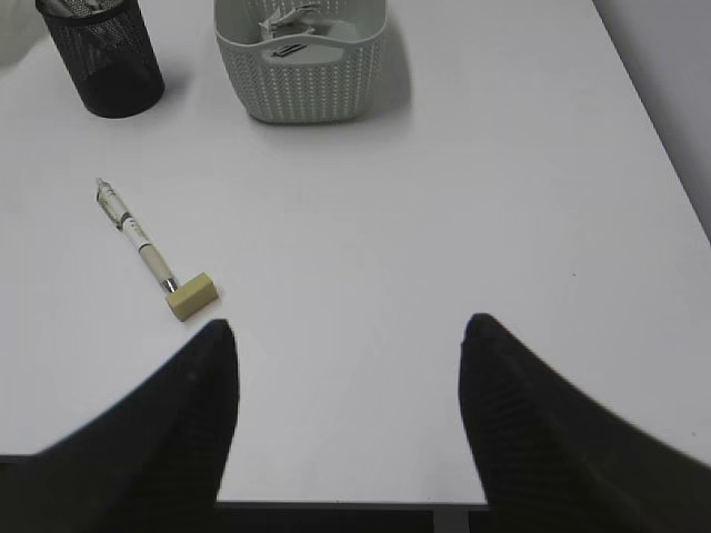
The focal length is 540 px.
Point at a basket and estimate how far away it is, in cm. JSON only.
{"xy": [301, 67], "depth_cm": 43.9}
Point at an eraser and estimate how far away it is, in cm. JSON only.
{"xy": [191, 295], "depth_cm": 37.0}
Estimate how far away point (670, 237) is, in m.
0.425
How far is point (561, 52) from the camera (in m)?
0.569
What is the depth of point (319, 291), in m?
0.394
